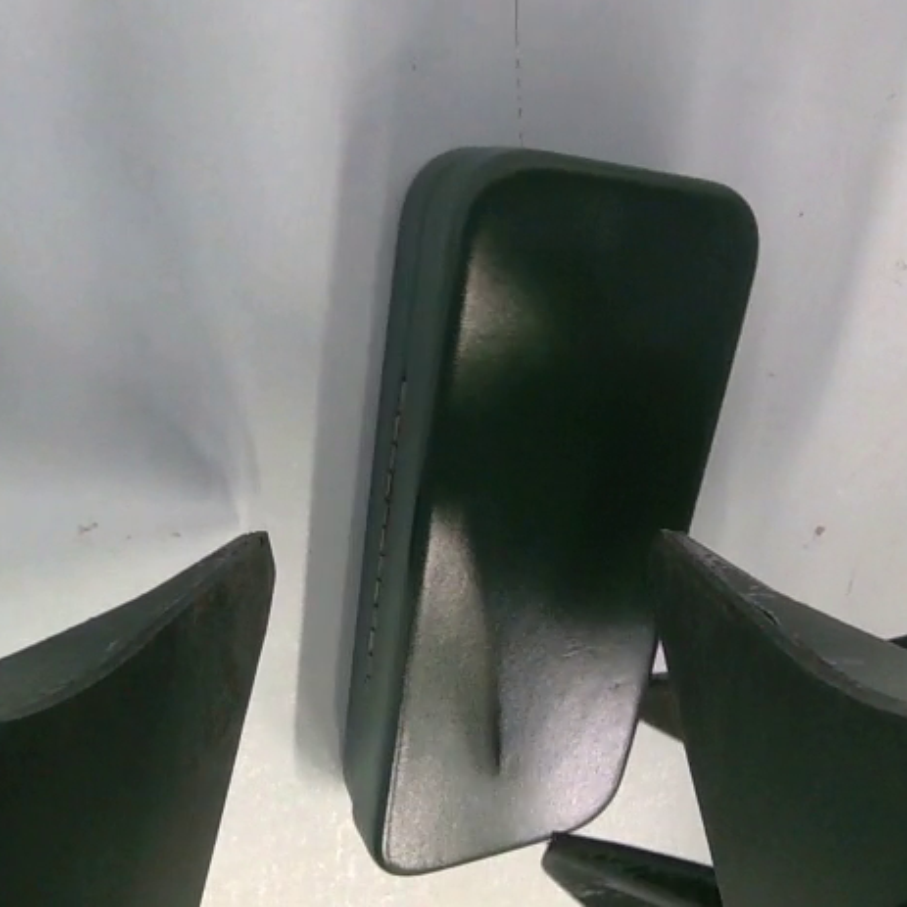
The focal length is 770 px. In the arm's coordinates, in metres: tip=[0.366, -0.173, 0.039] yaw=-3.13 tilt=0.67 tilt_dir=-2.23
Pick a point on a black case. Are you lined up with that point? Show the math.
Black case: pixel (571, 290)
Where the gripper would land, going straight down: (455, 532)
Error right in the picture ≈ 0.024 m
Error up in the picture ≈ 0.045 m
Picture right, in the arm's axes = (cos(yaw), sin(yaw)) = (cos(-3.13), sin(-3.13)) = (-1.000, -0.012)
Picture up, in the arm's axes = (-sin(yaw), cos(yaw)) = (0.012, -1.000)
Move = error right × picture right + error up × picture up = 0.024 × (-1.000, -0.012) + 0.045 × (0.012, -1.000) = (-0.023, -0.045) m
Goal = tip + move = (0.366, -0.173) + (-0.023, -0.045) = (0.343, -0.218) m
Length of the move = √((-0.023)² + (-0.045)²) = 0.051 m
Lined up (within 0.02 m)? 0.051 ≥ 0.02, so no
